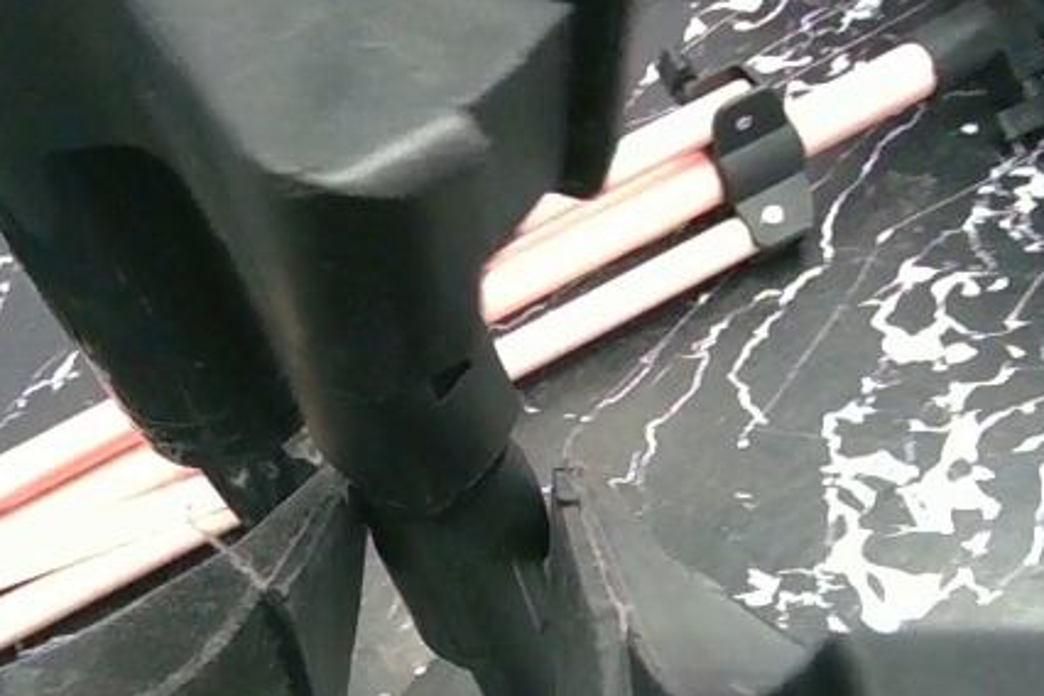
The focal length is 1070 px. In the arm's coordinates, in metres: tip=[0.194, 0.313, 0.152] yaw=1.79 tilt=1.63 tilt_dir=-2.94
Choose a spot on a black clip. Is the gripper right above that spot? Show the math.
Black clip: pixel (760, 155)
Where the gripper would land: (450, 487)
Gap right in the image ≈ 0.070 m
Gap up in the image ≈ 0.184 m
Image right, in the arm's axes = (cos(yaw), sin(yaw)) = (cos(1.79), sin(1.79)) = (-0.217, 0.976)
Image up, in the arm's axes = (-sin(yaw), cos(yaw)) = (-0.976, -0.217)
Move = gap right × image right + gap up × image up = 0.070 × (-0.217, 0.976) + 0.184 × (-0.976, -0.217) = (-0.195, 0.028) m
New position = tip + move = (0.194, 0.313) + (-0.195, 0.028) = (-0.001, 0.341) m
Length of the move = √((-0.195)² + 0.028²) = 0.197 m
Lined up (within 0.02 m)? 0.197 ≥ 0.02, so no
